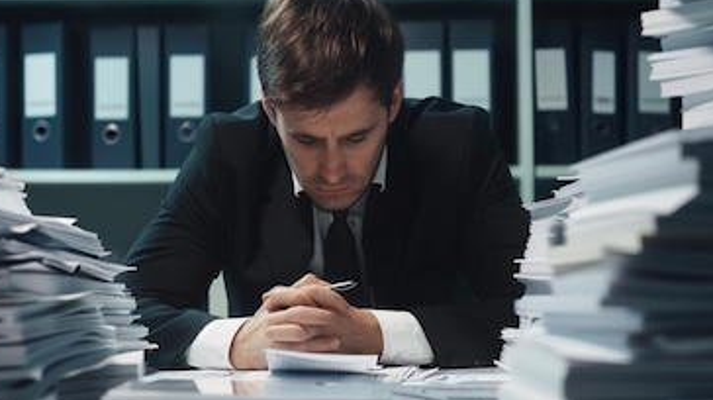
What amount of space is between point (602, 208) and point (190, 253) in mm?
1734

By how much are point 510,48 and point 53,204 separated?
124cm

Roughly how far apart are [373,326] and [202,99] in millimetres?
1196

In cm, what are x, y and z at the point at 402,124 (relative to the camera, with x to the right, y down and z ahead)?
(9, -15, 257)

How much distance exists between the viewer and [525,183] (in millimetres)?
2871

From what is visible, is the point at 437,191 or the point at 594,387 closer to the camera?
the point at 594,387

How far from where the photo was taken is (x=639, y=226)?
0.68 meters

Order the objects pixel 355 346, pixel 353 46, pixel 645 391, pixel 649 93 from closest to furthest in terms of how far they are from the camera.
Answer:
pixel 645 391 < pixel 355 346 < pixel 353 46 < pixel 649 93

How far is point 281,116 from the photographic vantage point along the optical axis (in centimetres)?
220

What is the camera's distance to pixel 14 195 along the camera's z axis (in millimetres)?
1071

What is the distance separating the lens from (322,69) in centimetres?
213

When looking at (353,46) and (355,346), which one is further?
(353,46)

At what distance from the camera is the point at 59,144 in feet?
9.62

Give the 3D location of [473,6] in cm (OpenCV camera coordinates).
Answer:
(29, -48, 319)

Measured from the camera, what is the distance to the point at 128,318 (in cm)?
125

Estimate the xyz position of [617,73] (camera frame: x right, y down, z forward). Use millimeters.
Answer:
(595, -288, 2912)

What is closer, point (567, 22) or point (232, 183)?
point (232, 183)

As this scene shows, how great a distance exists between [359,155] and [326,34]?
23cm

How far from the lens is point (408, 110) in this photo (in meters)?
2.61

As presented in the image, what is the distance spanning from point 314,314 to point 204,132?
786 millimetres

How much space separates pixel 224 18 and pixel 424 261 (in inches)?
40.9

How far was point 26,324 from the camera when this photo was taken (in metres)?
0.89

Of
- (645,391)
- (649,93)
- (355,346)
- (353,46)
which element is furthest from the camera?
(649,93)
